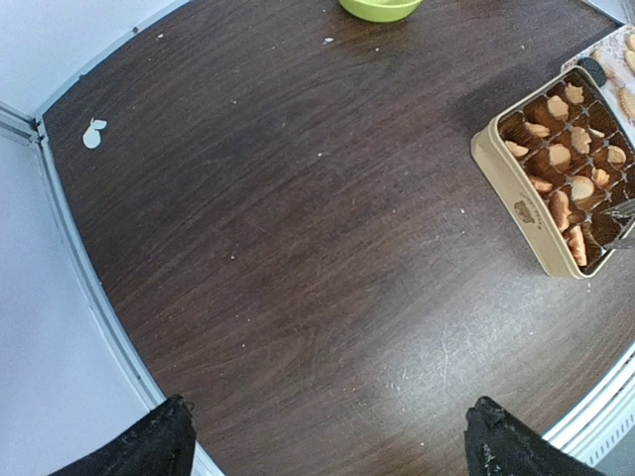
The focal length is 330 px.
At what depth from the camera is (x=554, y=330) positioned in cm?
30.8

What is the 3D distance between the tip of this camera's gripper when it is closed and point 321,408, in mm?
236

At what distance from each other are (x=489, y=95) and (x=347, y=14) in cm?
19.0

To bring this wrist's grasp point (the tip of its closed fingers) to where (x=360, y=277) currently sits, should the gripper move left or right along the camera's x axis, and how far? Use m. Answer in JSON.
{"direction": "right", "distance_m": 0.031}

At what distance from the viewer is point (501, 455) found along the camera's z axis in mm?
68

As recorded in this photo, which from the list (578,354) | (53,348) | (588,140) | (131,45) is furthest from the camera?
(131,45)

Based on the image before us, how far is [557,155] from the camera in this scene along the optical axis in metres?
0.28

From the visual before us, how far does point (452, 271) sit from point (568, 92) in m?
0.24

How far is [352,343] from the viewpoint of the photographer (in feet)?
1.01

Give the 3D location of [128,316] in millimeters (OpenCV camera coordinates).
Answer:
(-212, 73, 310)

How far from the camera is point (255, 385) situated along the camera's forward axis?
306mm

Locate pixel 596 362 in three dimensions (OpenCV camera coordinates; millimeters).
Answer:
(336, 142, 305)

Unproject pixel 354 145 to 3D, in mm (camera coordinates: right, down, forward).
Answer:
(28, -102, 319)

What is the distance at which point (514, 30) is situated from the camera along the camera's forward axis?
32.8 centimetres

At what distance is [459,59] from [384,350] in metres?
0.33

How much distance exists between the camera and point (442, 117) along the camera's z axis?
320mm

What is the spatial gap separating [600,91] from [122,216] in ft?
1.83

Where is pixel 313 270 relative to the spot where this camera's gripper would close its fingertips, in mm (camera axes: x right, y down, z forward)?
(-13, -33, 219)

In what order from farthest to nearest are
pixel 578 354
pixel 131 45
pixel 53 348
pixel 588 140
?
pixel 131 45 > pixel 578 354 > pixel 588 140 > pixel 53 348

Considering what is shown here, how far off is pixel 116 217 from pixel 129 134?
97 millimetres

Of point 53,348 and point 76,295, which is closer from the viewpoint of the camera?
point 53,348

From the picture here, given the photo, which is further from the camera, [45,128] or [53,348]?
[45,128]

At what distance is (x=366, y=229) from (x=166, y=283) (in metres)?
0.21

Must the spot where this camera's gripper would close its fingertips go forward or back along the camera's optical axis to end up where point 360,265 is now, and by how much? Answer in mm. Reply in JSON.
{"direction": "forward", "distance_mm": 220}

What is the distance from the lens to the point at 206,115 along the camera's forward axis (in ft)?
1.05

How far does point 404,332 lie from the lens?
0.31m

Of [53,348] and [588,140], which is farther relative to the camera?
[588,140]
